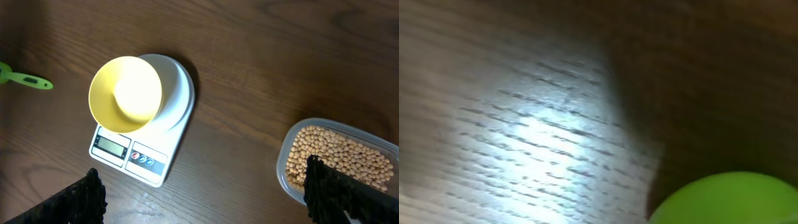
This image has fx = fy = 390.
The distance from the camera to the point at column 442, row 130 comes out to ten centimetres.
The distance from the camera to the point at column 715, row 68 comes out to nine centimetres.
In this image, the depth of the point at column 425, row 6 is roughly eight centimetres.
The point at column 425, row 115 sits nine centimetres from the camera.
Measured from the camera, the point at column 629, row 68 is nine centimetres away.
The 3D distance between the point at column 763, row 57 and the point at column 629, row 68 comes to three centimetres.
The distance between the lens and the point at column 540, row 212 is eleven centimetres.
